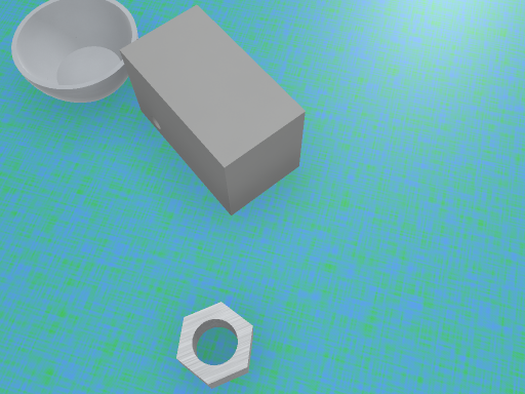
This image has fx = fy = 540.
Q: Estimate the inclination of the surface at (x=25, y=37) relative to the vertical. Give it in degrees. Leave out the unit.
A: 9
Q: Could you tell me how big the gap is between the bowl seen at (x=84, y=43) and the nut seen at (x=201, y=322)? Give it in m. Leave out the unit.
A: 0.161
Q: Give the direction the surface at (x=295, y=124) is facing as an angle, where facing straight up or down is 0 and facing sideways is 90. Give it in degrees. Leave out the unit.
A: 89
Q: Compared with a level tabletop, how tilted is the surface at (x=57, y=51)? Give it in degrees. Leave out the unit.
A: 54
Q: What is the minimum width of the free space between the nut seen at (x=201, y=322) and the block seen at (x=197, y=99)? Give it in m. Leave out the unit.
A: 0.062
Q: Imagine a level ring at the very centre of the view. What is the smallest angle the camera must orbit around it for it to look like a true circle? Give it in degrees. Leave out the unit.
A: 26
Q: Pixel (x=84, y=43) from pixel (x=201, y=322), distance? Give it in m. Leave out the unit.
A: 0.235
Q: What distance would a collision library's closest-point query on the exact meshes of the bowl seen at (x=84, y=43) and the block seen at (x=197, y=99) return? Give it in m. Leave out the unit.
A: 0.010
